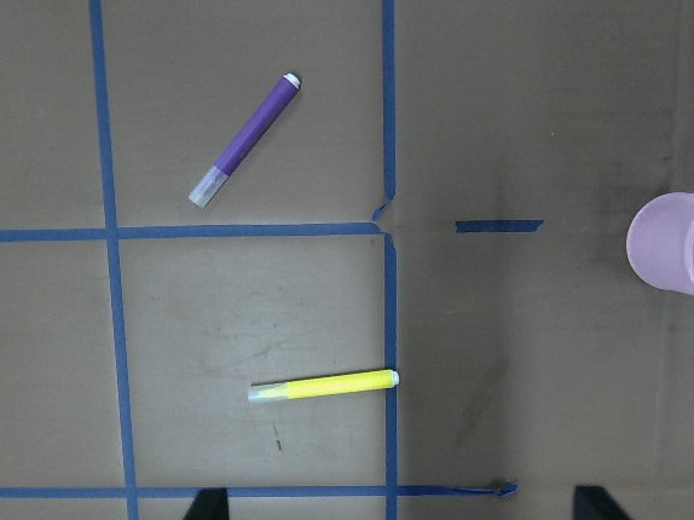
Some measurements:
<question>To extend this photo's scene beyond the pink cup, continuing away from the gripper, should I add canvas on the left or right edge?</question>
<answer>Right</answer>
<question>Would you need to add to the pink cup's x-coordinate to reach the centre's x?</question>
<answer>No</answer>
